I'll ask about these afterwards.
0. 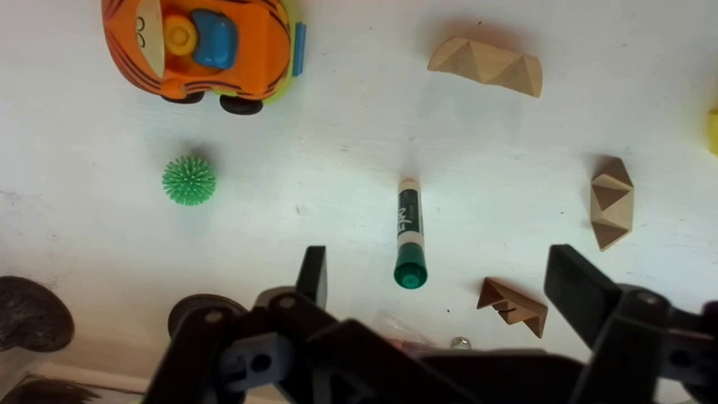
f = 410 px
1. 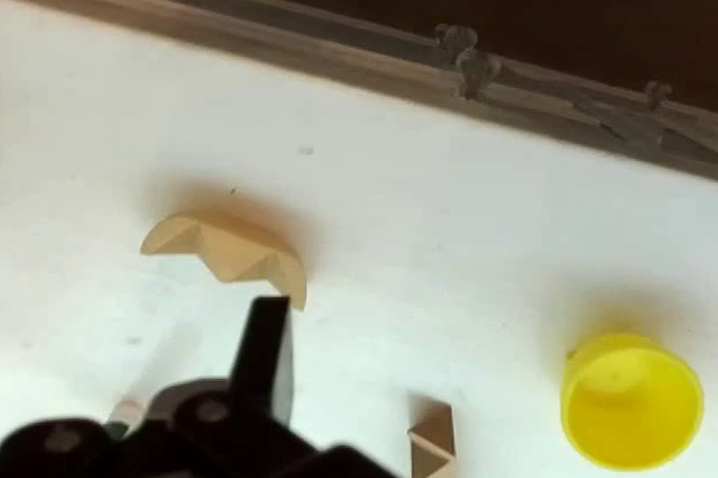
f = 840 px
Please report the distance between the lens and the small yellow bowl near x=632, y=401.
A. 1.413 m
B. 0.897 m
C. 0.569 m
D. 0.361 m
D.
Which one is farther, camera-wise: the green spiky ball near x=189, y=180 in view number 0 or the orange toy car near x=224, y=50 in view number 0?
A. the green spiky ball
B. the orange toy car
A.
